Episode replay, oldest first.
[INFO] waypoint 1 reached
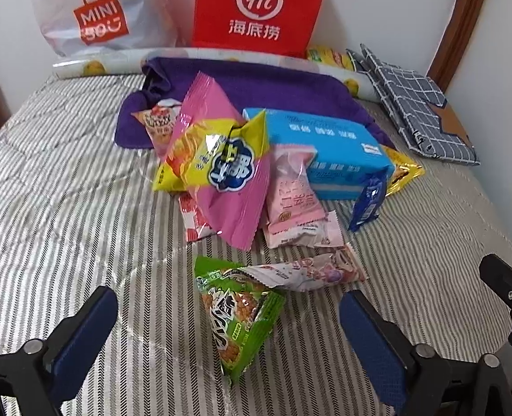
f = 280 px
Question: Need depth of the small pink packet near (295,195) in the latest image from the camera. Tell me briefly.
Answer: Looks like 22.1 centimeters.

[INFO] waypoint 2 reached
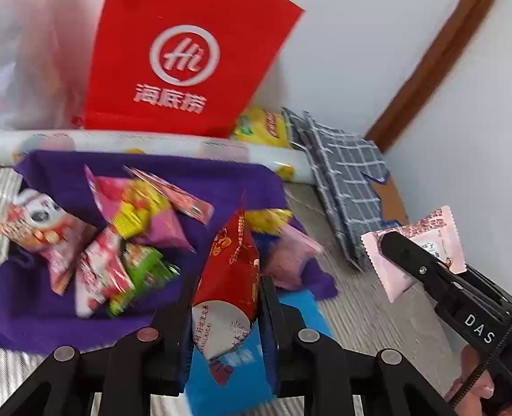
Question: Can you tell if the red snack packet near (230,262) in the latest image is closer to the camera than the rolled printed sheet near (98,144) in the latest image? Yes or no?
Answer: Yes.

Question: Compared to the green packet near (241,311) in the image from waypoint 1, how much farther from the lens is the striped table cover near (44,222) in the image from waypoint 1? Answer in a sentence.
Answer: The striped table cover near (44,222) in the image from waypoint 1 sits 5.2 centimeters further back.

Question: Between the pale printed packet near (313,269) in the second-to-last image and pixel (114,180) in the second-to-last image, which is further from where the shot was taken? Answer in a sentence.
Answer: Pixel (114,180) in the second-to-last image is the farther one.

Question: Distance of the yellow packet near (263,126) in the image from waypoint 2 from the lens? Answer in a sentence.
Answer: The camera is 50.0 centimeters from the yellow packet near (263,126) in the image from waypoint 2.

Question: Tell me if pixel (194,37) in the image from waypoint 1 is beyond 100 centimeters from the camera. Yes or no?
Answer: No.

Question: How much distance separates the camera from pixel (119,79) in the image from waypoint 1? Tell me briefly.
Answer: Looks like 40.5 centimeters.

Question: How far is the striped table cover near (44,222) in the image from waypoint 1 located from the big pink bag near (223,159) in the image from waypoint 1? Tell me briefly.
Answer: ~17.7 centimeters

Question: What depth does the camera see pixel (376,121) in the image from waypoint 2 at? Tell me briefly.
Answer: 69.3 centimeters.

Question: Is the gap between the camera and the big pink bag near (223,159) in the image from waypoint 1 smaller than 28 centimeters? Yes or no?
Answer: Yes.

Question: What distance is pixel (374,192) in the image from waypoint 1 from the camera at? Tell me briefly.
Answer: Around 24.8 centimeters.

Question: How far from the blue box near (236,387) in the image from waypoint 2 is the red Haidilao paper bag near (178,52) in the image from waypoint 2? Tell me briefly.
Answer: Somewhere around 35.3 centimeters.

